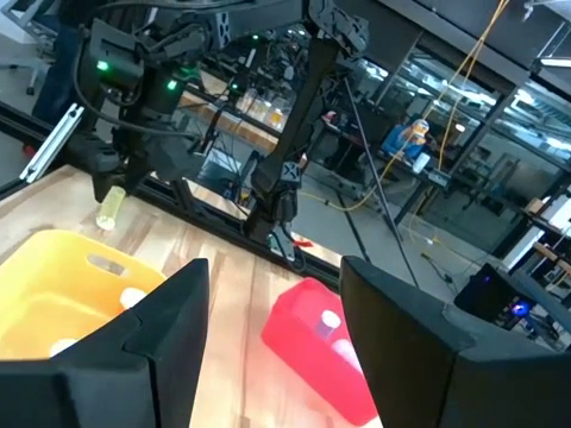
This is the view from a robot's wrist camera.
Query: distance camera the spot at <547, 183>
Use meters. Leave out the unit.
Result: 5.11
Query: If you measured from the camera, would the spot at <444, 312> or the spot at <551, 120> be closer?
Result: spot at <444, 312>
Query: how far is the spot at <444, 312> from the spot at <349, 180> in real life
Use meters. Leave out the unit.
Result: 4.70
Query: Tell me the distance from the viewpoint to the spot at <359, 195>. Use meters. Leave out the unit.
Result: 4.70
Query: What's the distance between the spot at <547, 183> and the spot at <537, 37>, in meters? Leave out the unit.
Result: 1.75
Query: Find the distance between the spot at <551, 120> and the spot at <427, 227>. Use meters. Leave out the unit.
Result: 1.86
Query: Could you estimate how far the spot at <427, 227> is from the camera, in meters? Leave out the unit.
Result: 5.18
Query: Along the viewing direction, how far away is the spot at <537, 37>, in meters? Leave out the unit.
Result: 4.50
